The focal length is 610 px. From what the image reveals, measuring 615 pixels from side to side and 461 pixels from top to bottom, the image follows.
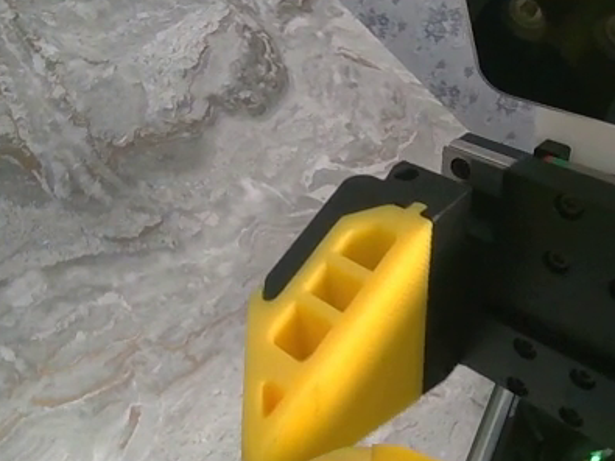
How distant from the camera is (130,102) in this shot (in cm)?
43.7

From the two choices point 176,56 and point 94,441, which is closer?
point 94,441

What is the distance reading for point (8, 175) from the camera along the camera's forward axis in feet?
1.198

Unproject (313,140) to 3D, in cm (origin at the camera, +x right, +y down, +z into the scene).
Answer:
(0.6, -7.5, 51.6)

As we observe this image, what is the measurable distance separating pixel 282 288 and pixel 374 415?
3.4cm

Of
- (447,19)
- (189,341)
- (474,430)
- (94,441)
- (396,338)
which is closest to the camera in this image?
(396,338)

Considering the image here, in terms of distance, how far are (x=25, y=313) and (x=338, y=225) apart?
25.8 cm

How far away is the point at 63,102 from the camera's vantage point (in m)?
0.408

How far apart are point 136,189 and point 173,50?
13.7cm

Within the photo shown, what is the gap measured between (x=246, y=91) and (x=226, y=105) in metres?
0.029

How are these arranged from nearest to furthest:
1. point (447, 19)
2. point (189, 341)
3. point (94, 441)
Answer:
point (94, 441), point (189, 341), point (447, 19)

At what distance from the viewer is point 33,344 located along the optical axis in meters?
0.324

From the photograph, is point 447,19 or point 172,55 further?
point 447,19

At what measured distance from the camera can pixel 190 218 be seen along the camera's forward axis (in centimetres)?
41.4

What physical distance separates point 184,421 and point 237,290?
0.309 feet

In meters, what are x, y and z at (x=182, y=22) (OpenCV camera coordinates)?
(-0.099, -0.167, 0.503)

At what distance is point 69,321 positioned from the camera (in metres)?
0.339

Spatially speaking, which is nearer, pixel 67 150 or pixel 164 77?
pixel 67 150

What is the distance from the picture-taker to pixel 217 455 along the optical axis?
1.126ft

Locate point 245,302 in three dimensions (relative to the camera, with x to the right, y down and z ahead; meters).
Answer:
(-0.040, 0.048, 0.403)

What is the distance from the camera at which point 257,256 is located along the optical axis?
0.427 meters

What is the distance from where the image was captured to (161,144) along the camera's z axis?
43.2cm

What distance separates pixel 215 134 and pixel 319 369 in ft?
1.217
